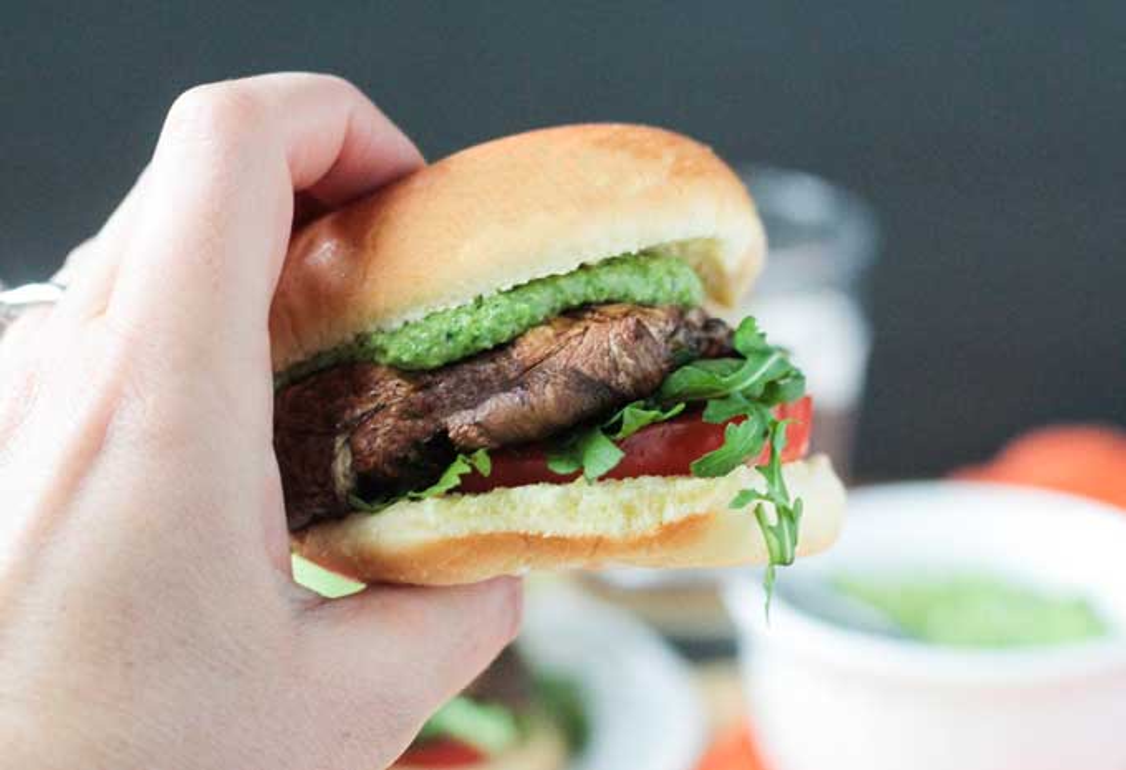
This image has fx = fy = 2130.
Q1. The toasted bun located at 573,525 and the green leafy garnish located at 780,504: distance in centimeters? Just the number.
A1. 3.3

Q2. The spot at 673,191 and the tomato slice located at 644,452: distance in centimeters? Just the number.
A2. 4.4

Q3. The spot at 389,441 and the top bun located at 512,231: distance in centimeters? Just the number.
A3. 4.0

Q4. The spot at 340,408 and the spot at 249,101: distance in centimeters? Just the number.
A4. 5.6

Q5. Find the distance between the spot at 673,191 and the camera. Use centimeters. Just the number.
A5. 35.2

